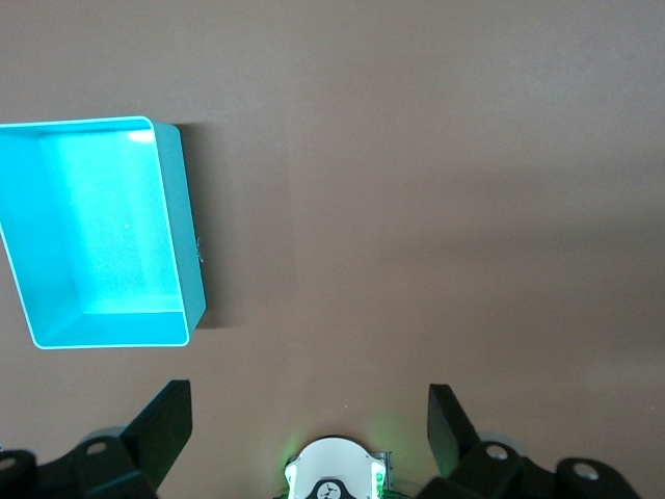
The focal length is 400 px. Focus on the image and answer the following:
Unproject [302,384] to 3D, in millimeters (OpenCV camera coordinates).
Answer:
(-58, 230, 712)

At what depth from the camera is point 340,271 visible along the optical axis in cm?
65.0

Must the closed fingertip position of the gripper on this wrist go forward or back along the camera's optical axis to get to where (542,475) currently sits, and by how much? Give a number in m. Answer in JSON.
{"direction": "back", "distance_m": 0.061}

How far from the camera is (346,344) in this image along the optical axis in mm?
687

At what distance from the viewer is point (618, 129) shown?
1.879 feet

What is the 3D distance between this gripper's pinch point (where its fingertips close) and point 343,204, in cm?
47.6

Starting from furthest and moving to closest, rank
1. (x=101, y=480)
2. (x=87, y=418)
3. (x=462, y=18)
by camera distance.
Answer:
(x=87, y=418) > (x=462, y=18) > (x=101, y=480)

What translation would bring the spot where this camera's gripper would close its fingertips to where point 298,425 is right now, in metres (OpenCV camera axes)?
(-0.058, 0.254, 0.574)

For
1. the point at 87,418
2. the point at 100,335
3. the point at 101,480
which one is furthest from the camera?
the point at 87,418

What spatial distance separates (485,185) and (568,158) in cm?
12.4

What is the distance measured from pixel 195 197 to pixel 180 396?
532 millimetres

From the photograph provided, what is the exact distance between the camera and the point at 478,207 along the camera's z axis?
2.010 feet

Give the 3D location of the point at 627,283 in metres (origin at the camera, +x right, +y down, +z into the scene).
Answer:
(0.465, 0.047, 0.637)

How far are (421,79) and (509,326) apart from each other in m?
0.416

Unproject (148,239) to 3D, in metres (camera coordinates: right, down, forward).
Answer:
(-0.304, -0.023, 0.649)

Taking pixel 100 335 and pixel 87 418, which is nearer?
pixel 100 335

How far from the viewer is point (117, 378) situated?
0.726 metres

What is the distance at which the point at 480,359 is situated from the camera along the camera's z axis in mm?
685

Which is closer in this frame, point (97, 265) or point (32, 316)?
point (32, 316)

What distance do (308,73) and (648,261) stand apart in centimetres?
59.7

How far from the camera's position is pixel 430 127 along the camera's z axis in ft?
1.910

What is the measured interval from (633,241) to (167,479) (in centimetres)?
93.4

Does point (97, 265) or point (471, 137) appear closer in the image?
point (471, 137)

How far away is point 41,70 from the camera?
22.86 inches

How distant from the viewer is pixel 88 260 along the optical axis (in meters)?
0.663

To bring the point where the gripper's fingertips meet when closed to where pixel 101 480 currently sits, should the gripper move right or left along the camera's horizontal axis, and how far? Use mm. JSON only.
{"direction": "left", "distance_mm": 41}

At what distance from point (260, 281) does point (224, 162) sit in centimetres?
19.5
